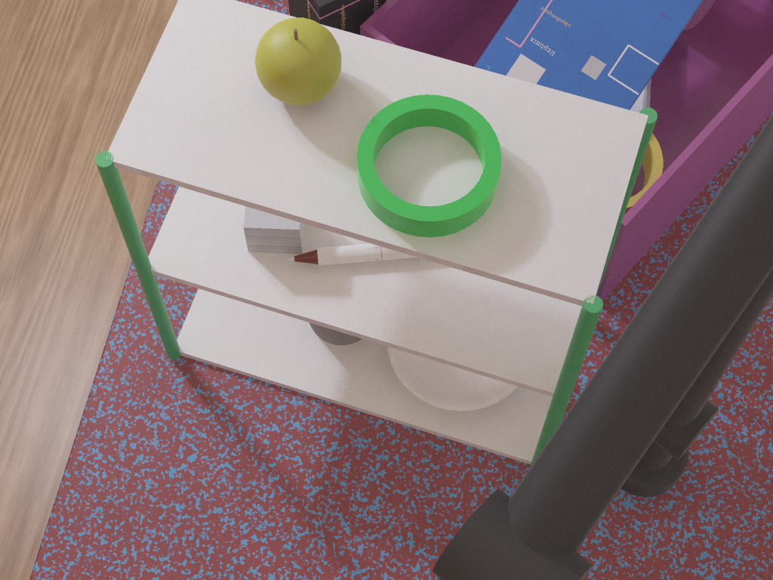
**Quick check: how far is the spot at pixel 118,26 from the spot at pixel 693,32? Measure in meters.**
1.1

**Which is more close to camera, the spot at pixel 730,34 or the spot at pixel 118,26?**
spot at pixel 730,34

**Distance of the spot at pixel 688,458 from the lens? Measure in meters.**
1.3

